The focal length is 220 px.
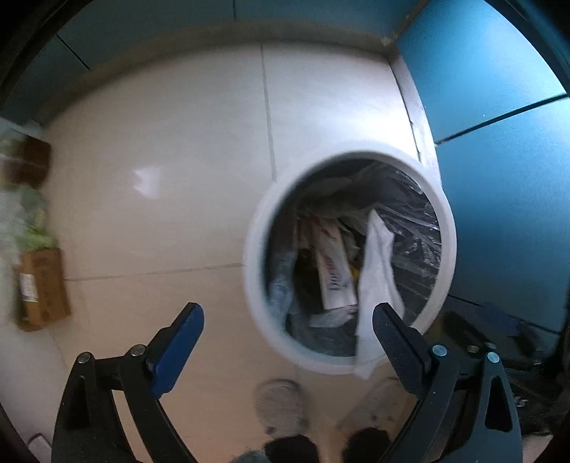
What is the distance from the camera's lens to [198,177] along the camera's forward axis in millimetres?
446

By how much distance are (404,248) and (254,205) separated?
0.32 m

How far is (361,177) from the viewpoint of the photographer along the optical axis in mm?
281

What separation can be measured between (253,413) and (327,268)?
1.809 feet

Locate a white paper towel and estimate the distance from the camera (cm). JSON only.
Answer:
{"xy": [378, 271], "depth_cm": 26.1}

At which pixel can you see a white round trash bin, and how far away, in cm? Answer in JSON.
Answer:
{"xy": [255, 249], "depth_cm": 21.5}

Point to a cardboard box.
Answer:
(39, 289)

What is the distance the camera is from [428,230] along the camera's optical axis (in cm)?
25.1

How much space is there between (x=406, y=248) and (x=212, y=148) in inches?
17.42

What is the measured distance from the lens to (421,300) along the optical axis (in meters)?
0.24

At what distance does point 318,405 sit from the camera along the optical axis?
54.4 centimetres

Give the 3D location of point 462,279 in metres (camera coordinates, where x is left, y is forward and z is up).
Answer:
(-0.371, 0.341, -0.076)

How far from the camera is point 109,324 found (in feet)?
1.42

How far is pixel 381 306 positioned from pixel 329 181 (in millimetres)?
222

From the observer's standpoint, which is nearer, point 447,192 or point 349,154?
point 349,154

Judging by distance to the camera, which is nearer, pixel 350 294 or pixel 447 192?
pixel 350 294

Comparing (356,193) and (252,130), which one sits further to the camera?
(252,130)

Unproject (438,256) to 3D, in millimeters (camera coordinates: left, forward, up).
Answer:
(-203, 237, -18)

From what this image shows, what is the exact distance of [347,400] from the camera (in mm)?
557

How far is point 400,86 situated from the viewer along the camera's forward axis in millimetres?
418
